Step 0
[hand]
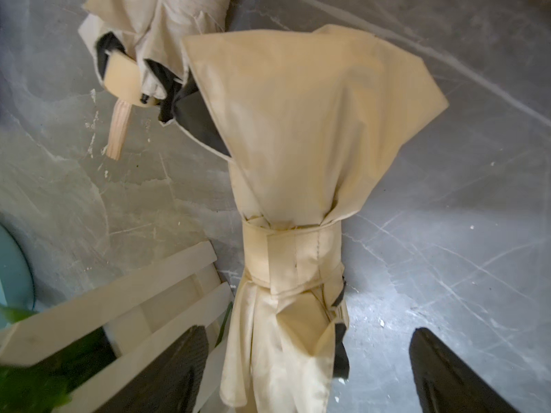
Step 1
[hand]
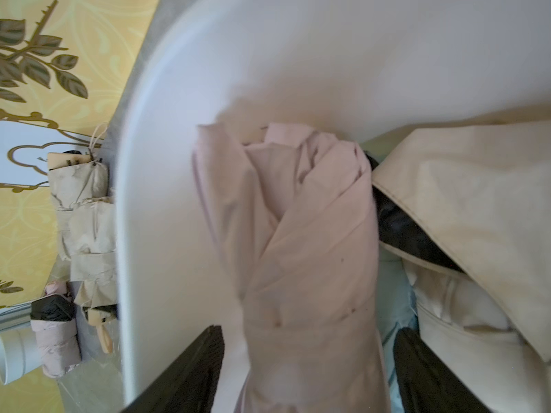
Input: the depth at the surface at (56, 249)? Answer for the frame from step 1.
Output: 23.5 in
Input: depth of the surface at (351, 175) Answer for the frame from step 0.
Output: 3.9 in
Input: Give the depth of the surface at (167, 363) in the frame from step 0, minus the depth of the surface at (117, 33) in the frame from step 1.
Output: -11.0 in
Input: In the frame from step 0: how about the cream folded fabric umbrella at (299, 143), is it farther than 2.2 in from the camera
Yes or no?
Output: yes
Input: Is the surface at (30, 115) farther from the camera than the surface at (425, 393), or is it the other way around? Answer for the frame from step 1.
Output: the surface at (30, 115)
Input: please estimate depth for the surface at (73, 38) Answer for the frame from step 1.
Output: 13.4 in
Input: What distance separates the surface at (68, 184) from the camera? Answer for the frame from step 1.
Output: 15.1 in
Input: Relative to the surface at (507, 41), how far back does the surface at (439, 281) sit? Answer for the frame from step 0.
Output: 1.2 in
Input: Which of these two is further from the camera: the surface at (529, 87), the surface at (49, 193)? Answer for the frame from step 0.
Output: the surface at (49, 193)
